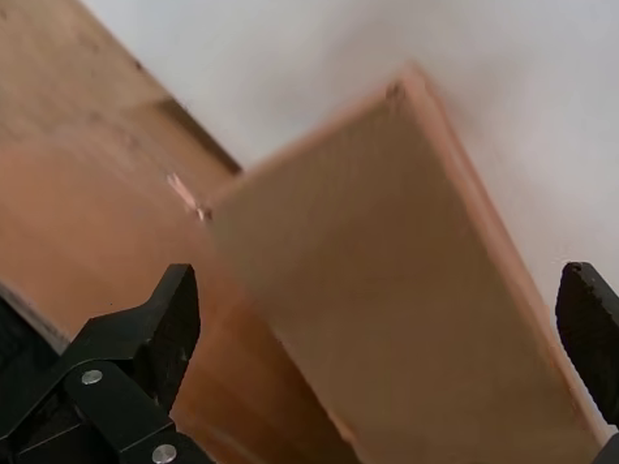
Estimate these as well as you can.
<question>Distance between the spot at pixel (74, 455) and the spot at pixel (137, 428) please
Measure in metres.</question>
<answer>About 0.02 metres.</answer>
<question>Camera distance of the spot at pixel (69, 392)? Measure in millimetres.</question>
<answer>About 103 millimetres.</answer>
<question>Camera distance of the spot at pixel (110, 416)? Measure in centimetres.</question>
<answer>About 10 centimetres.</answer>
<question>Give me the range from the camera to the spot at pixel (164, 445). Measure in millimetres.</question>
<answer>About 88 millimetres.</answer>
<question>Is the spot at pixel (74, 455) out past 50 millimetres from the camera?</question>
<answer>Yes.</answer>
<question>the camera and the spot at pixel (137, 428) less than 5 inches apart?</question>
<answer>Yes.</answer>
